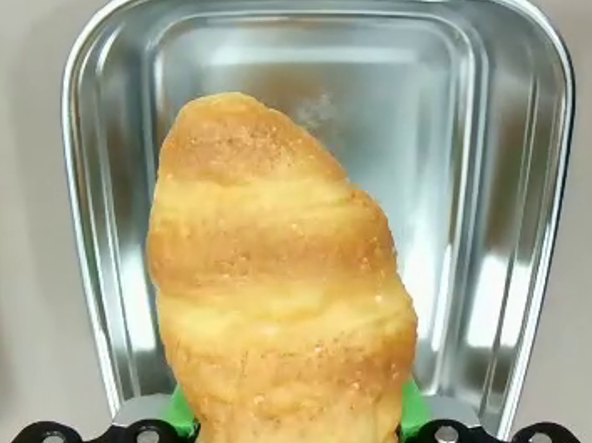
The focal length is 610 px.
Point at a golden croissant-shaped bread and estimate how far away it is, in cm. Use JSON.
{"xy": [281, 311], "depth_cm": 9.7}
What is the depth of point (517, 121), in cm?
16.6
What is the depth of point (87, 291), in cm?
15.6
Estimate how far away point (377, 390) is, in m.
0.099
